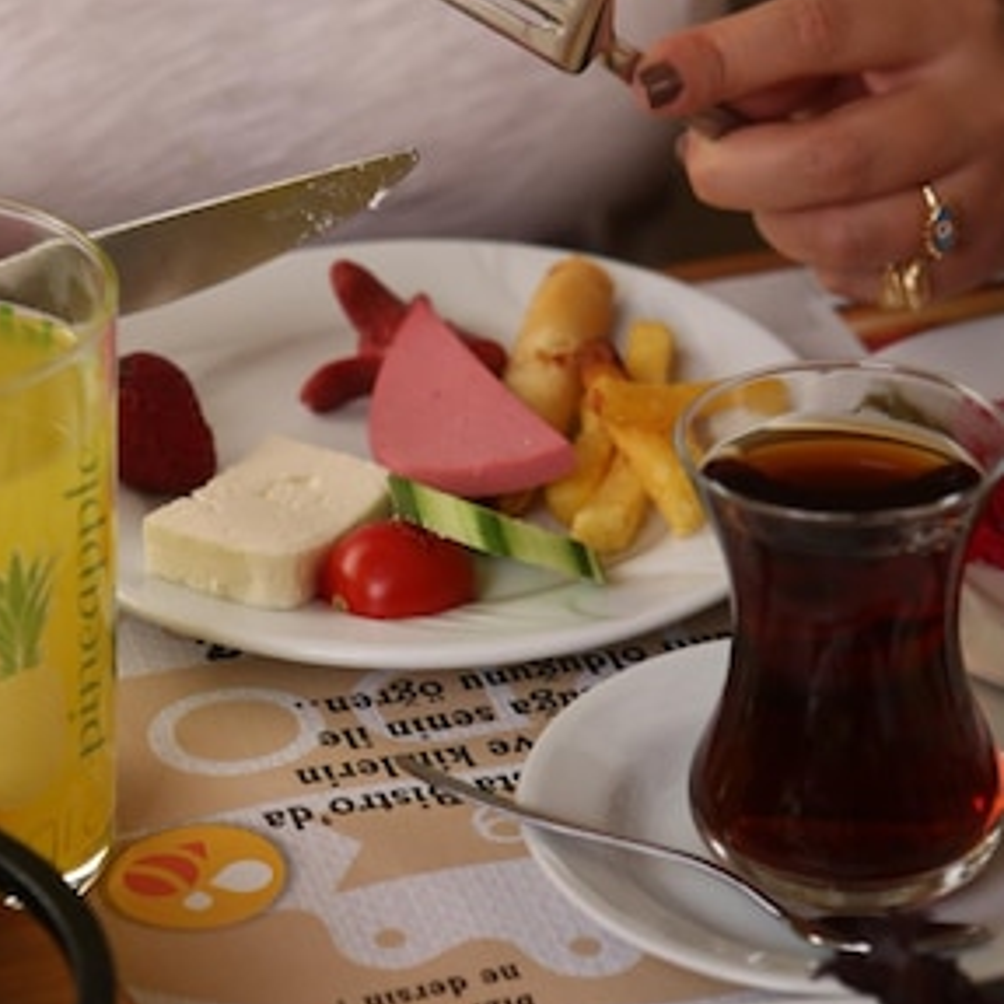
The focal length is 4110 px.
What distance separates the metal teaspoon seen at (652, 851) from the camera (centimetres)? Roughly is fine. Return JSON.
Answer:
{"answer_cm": 67}
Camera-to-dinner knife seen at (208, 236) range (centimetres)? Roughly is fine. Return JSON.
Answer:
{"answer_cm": 84}
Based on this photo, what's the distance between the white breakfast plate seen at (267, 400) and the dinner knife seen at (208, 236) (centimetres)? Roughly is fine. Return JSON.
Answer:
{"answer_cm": 4}
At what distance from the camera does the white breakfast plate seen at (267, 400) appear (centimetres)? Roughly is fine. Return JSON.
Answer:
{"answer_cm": 84}
